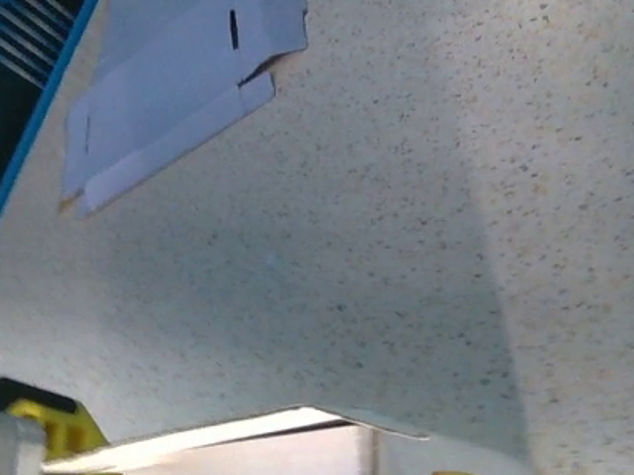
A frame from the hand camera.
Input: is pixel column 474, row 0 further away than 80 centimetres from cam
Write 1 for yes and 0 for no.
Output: 0
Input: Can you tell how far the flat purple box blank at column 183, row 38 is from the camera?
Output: approximately 57.8 centimetres
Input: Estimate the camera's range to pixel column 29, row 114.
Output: approximately 80.9 centimetres
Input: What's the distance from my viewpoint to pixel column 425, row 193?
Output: approximately 36.1 centimetres
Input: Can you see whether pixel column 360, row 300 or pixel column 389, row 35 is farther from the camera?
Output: pixel column 389, row 35
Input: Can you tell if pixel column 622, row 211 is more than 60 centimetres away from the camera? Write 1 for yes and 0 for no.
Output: 0
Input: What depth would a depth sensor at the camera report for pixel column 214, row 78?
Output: approximately 52.4 centimetres
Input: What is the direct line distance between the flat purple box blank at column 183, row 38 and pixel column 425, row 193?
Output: approximately 32.7 centimetres
